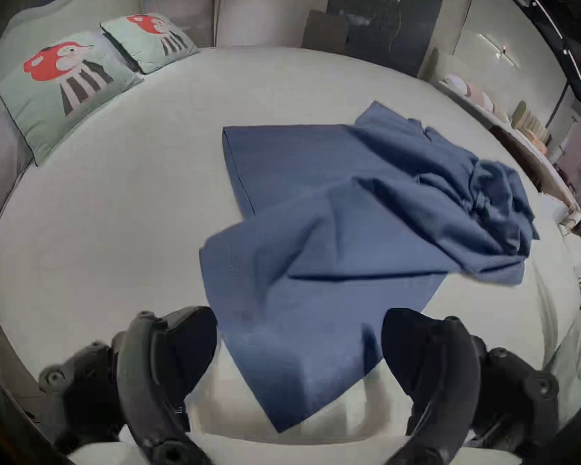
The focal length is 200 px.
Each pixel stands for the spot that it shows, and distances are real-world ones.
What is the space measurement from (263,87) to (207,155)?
9.88 inches

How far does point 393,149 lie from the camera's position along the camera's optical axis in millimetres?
227

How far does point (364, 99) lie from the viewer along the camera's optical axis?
13.99 inches

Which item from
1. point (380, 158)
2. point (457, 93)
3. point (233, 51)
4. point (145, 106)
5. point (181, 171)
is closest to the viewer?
point (181, 171)

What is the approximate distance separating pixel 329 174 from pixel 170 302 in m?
0.183

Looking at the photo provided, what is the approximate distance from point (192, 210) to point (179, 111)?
23.3cm

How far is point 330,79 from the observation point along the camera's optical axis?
0.426 metres

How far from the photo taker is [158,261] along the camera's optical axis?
0.136 m

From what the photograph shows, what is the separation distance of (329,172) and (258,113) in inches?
6.33

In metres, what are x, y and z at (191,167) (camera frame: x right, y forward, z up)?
(-0.107, 0.191, 0.068)

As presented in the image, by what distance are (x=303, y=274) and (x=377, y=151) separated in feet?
0.638

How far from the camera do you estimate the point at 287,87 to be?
1.132 feet

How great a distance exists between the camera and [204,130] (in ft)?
0.760

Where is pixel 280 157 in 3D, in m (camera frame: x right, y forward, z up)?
(-0.011, 0.208, 0.081)

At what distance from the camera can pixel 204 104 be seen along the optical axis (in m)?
0.281

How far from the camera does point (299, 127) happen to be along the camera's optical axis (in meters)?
0.247

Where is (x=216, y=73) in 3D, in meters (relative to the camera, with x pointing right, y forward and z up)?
(-0.207, 0.405, 0.422)

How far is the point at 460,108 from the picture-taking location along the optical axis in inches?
25.37

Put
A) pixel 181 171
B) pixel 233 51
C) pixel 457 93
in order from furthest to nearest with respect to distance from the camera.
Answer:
pixel 457 93, pixel 233 51, pixel 181 171

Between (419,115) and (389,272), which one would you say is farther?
(419,115)

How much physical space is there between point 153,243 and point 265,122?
0.209 metres

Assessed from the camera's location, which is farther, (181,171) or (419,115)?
(419,115)

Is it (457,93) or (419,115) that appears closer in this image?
(419,115)
